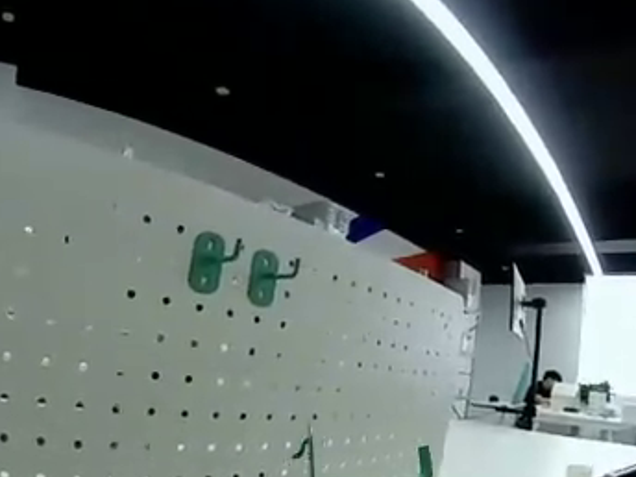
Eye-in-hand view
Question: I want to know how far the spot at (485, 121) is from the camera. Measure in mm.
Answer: The spot at (485, 121) sits about 2727 millimetres away.

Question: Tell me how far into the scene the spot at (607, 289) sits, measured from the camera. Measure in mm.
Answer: The camera is 4669 millimetres from the spot at (607, 289).

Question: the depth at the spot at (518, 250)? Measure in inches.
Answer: Close to 182.9 inches.

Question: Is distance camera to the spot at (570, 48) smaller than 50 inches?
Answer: No

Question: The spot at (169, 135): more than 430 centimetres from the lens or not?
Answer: No

